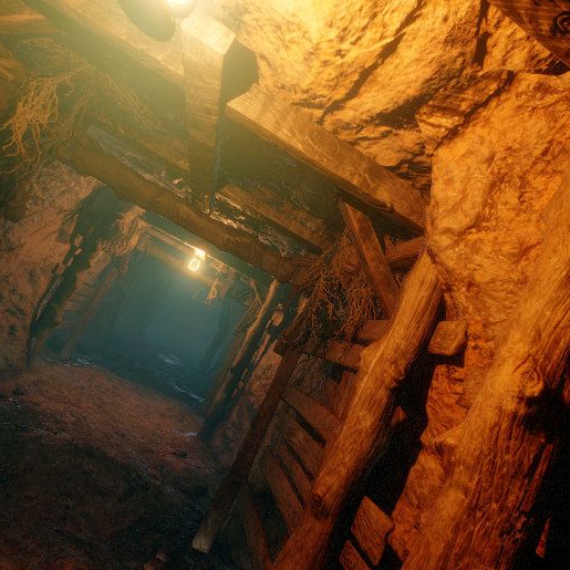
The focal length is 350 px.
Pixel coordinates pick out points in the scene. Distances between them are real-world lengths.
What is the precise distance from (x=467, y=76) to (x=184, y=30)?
167cm

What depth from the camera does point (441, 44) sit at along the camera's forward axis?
2.03m

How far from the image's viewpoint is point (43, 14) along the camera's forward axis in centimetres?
289

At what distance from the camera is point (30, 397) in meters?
6.12

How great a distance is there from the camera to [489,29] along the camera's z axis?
1.88 meters

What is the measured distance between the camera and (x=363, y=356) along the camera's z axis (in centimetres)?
252

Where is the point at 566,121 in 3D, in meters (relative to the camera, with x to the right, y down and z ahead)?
(1.51, -0.88, 1.93)

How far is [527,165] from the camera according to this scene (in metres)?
2.10

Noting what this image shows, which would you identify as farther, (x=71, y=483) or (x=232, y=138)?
(x=71, y=483)

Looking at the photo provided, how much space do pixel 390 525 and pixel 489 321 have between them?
132 centimetres

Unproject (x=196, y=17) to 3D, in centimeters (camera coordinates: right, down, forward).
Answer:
(-51, -153, 210)

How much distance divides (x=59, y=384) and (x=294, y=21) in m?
8.19

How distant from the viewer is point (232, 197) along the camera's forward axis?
456cm

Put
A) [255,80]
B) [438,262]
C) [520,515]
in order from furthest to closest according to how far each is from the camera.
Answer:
[255,80]
[438,262]
[520,515]

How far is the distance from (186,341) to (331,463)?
22919 mm

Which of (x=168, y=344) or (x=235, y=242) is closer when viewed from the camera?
(x=235, y=242)

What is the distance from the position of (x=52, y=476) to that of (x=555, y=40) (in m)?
5.85

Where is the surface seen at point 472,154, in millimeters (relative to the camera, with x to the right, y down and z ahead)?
(1216, -845, 2329)

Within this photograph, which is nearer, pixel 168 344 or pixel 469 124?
pixel 469 124

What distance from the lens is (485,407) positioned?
1386mm

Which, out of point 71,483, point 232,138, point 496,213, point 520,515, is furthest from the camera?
point 71,483

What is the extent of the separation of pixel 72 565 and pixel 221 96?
421 centimetres

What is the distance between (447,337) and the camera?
7.57 feet
